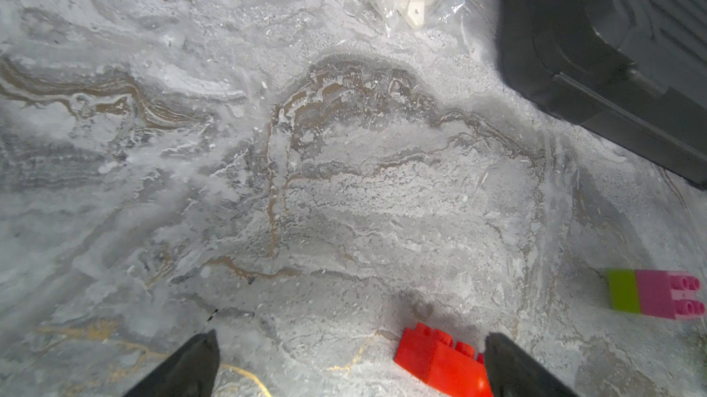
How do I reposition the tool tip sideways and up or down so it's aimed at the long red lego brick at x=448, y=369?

4.8 cm to the right, then 4.9 cm down.

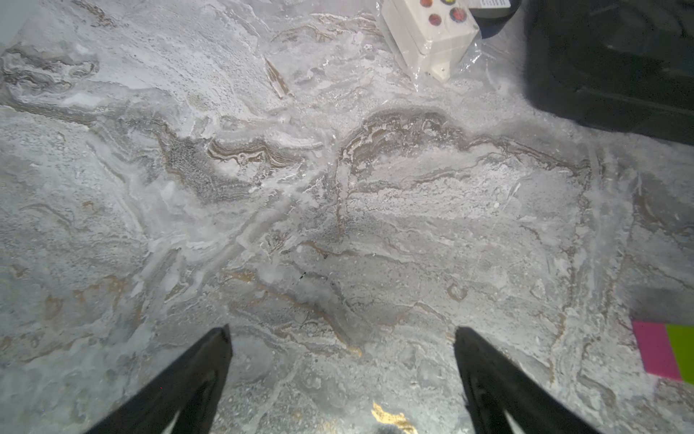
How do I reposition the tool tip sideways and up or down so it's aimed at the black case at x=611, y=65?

19.3 cm to the right, then 9.3 cm up.

